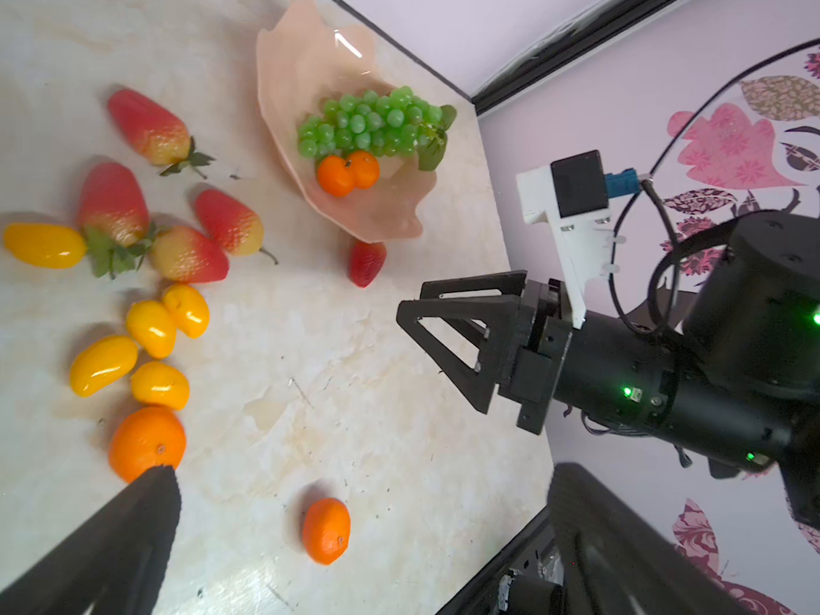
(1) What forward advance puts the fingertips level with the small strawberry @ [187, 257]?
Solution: 7.4 in
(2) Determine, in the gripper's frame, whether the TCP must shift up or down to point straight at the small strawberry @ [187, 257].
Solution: down
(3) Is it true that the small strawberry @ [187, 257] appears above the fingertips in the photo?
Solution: yep
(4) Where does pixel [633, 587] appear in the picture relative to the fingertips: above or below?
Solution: below
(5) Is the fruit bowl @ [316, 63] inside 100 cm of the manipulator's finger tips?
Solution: yep
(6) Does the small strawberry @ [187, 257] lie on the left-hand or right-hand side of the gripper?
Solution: left
